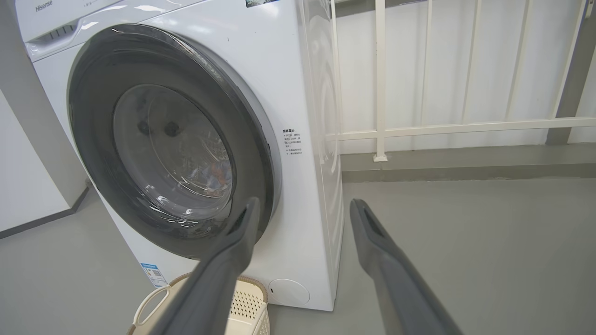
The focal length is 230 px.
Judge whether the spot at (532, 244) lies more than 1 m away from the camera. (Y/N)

N

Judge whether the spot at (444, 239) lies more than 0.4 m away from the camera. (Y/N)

Y

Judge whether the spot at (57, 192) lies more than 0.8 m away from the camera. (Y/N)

Y

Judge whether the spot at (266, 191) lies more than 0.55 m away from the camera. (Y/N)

N

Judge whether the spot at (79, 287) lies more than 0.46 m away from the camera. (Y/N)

Y

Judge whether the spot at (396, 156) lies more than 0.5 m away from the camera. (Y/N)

Y

